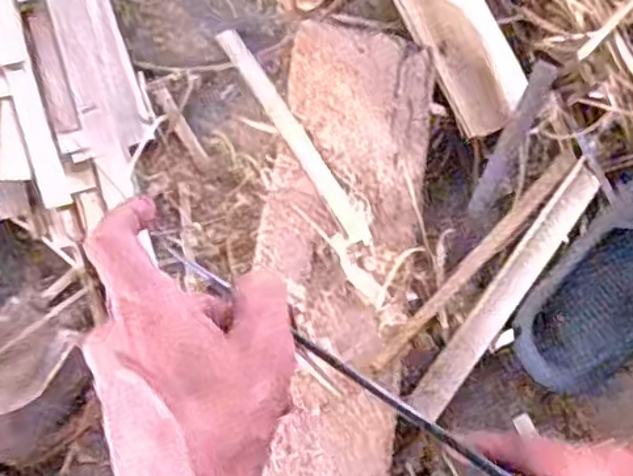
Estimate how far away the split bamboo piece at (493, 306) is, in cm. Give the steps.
Opposite edges: (591, 172), (421, 411)
Actual span ~ 23.1 cm
Apparent span = sqrt((591 - 421)**2 + (411 - 172)**2) = 293 px
Focal length ~ 780 px
Distance = focal length * actual span / apparent span = 780 * 23.1 / 293 = 61.5 cm
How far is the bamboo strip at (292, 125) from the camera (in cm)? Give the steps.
Opposite edges: (224, 31), (366, 242)
Actual span ~ 20.6 cm
Apparent span = sqrt((366 - 224)**2 + (242 - 31)**2) = 254 px
Distance = focal length * actual span / apparent span = 780 * 20.6 / 254 = 63.3 cm
